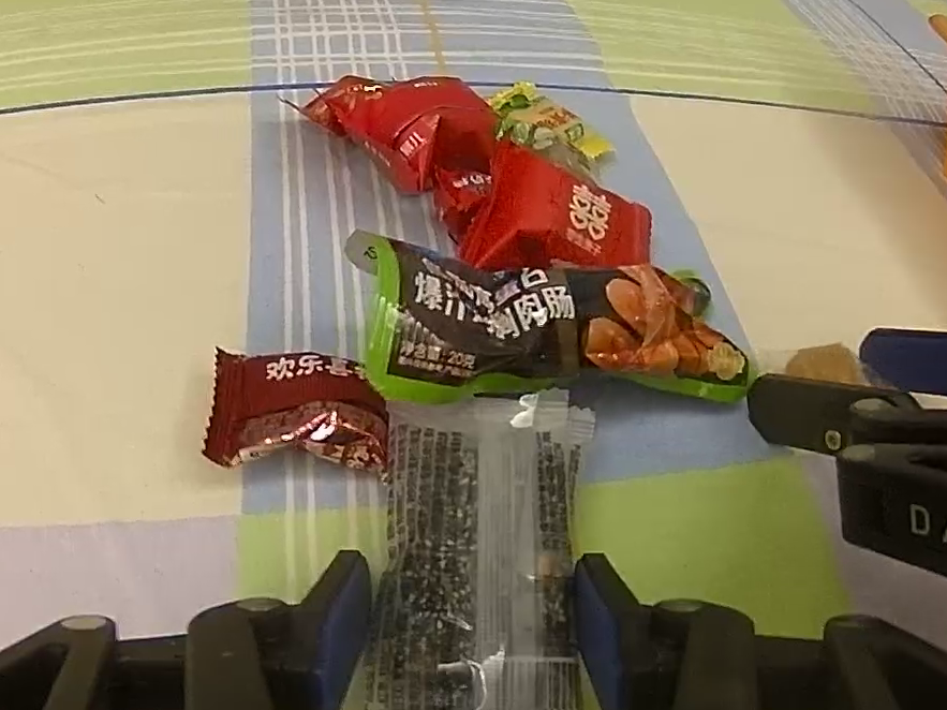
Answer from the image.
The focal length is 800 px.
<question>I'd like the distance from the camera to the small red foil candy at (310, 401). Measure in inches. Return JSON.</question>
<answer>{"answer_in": 7.3}</answer>
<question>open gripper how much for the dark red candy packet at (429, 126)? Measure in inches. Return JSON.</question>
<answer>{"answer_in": 2.0}</answer>
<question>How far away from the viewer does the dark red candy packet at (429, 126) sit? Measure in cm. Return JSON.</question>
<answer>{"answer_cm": 23.1}</answer>
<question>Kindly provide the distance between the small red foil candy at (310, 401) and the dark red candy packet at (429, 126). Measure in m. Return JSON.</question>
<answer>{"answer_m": 0.096}</answer>
